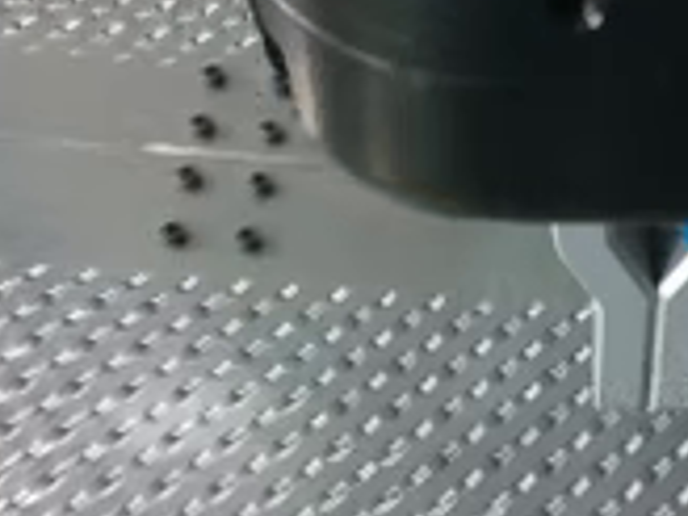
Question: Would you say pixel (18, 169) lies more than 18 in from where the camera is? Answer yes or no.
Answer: Yes

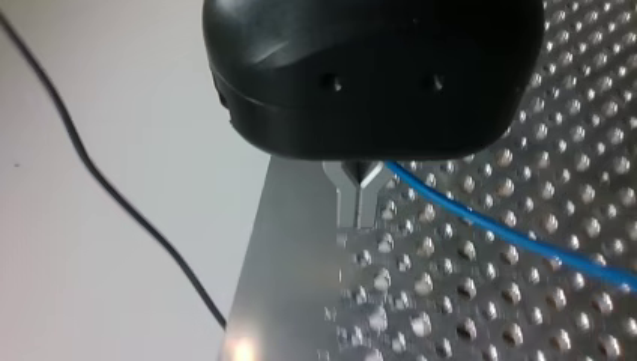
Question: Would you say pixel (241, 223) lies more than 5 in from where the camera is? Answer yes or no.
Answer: Yes

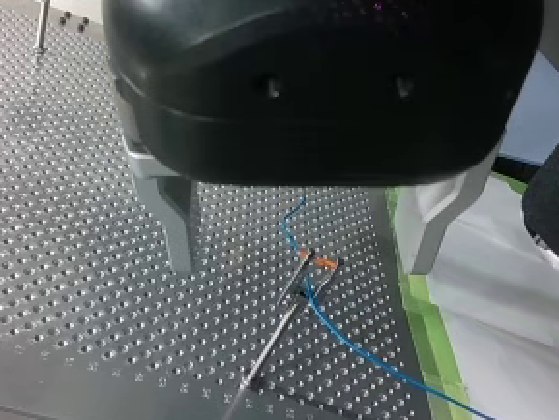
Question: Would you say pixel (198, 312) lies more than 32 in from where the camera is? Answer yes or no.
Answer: No

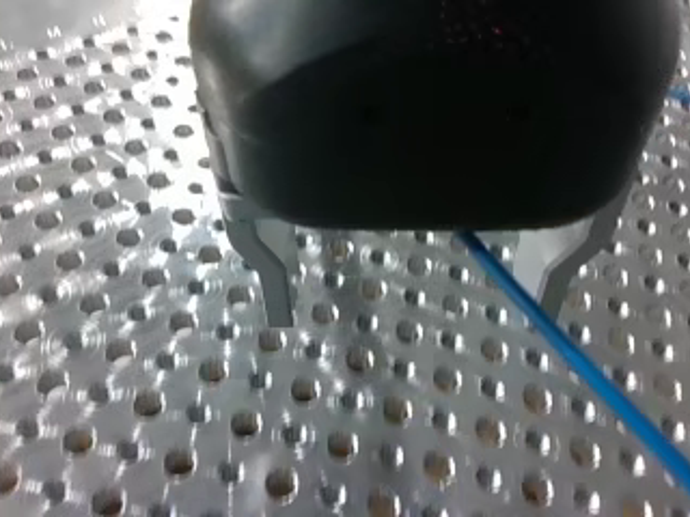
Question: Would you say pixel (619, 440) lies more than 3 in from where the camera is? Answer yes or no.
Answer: Yes

